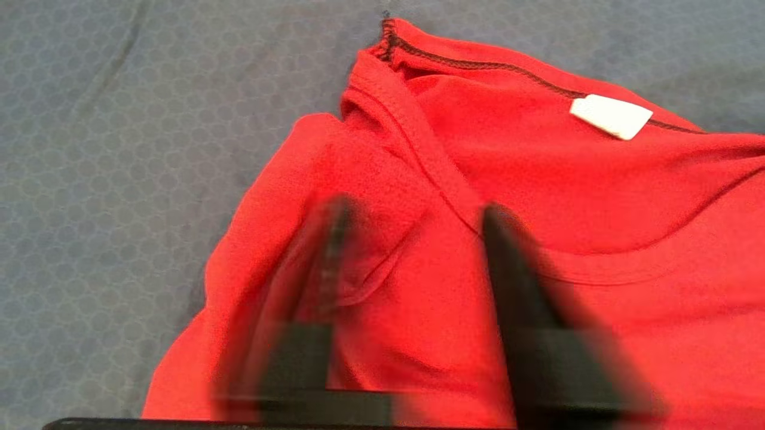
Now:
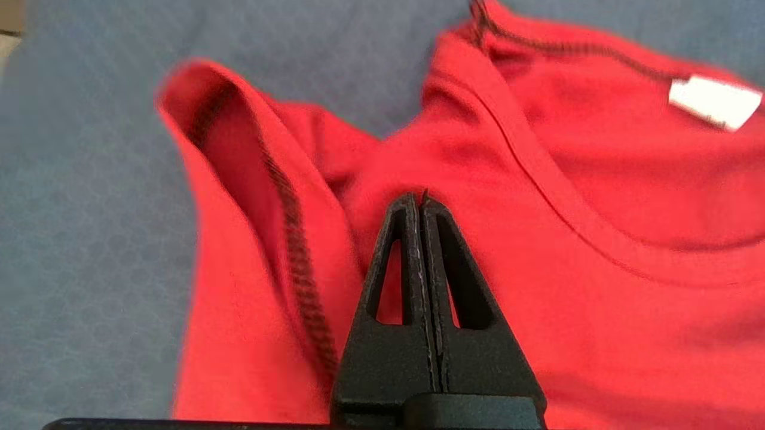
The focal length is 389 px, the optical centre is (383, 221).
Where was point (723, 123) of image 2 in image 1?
[617, 134]
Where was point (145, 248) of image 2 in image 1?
[72, 248]
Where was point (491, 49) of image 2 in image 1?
[402, 65]
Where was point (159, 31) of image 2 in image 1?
[94, 44]
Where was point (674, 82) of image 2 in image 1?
[576, 98]
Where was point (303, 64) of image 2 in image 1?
[232, 77]
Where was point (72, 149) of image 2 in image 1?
[3, 152]
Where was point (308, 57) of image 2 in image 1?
[236, 70]
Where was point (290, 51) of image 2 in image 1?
[219, 64]
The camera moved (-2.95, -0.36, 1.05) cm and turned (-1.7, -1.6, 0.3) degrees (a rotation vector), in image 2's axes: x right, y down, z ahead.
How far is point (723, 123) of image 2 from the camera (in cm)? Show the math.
In image 1: (617, 134)
Lens distortion: small
With the camera's turn undone = (617, 134) rotated by (1.7, 1.6, -0.3) degrees = (633, 119)
Parallax in x = 633 - 723 = -90 px
Pixels from centre = 633 - 383 = 250 px
Depth = (focal length * move right - pixels from centre * move ahead) / parallax = (389 * (-2.95) - 250 * 1.05) / (-90) = (-1147.55 - 262.5) / (-90) = -1410.05 / (-90) = 15.7 cm
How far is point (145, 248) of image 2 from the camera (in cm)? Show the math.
In image 1: (72, 248)
Lens distortion: small
With the camera's turn undone = (72, 248) rotated by (1.7, 1.6, -0.3) degrees = (90, 238)
Parallax in x = 90 - 145 = -55 px
Pixels from centre = 90 - 383 = -293 px
Depth = (focal length * move right - pixels from centre * move ahead) / parallax = (389 * (-2.95) - (-293) * 1.05) / (-55) = (-1147.55 - (-307.65)) / (-55) = -839.9 / (-55) = 15.3 cm
